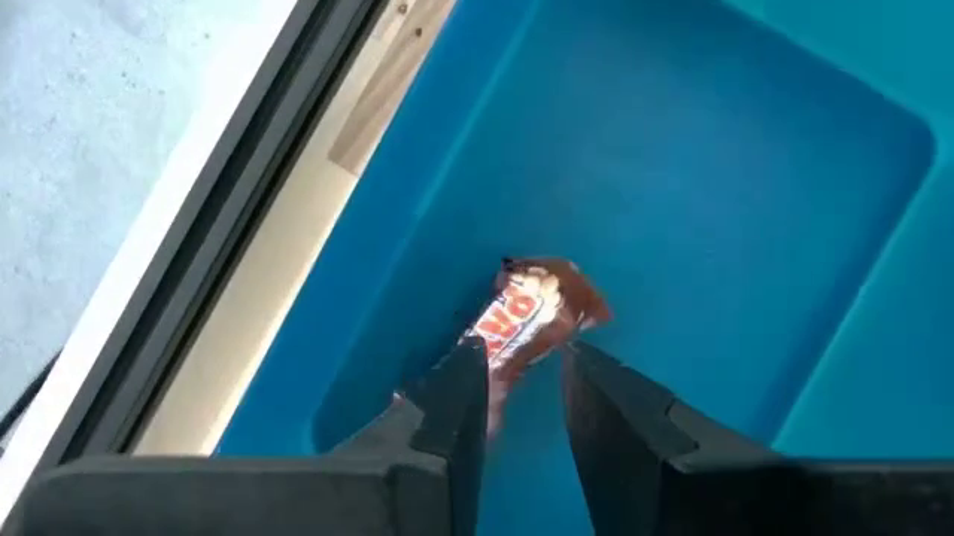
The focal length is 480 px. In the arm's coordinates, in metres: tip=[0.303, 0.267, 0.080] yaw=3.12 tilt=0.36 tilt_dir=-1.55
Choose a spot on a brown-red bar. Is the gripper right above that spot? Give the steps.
Brown-red bar: at (525, 316)
Spot straight below the gripper: (514, 332)
Gap right in the picture ≈ 0.003 m
Gap up in the picture ≈ 0.005 m
Picture right, in the arm's axes = (cos(yaw), sin(yaw)) = (cos(3.12), sin(3.12)) = (-1.000, 0.022)
Picture up, in the arm's axes = (-sin(yaw), cos(yaw)) = (-0.022, -1.000)
Move = gap right × picture right + gap up × picture up = 0.003 × (-1.000, 0.022) + 0.005 × (-0.022, -1.000) = (-0.003, -0.005) m
New position = tip + move = (0.303, 0.267) + (-0.003, -0.005) = (0.300, 0.262) m
Distance to move = √((-0.003)² + (-0.005)²) = 0.006 m
Lined up (within 0.02 m)? 0.006 < 0.02, so yes
